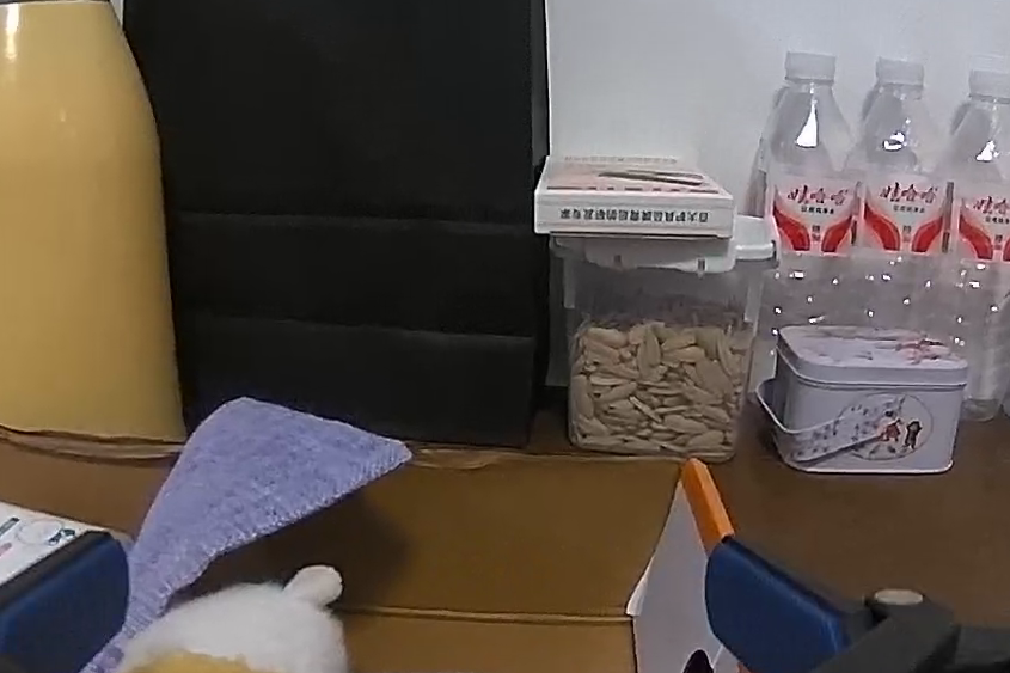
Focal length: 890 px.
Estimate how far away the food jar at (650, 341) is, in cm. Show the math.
Actual size ≈ 9.8 cm
Endpoints: (570, 345), (753, 336)
Size in pixels = √((753 − 570)² + (345 − 336)²) = 183 px
Depth = focal length × actual size ÷ size in pixels = 890 × 9.8 ÷ 183 = 47.7 cm
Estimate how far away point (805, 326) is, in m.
0.494
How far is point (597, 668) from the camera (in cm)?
29.5
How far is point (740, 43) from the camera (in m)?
0.524
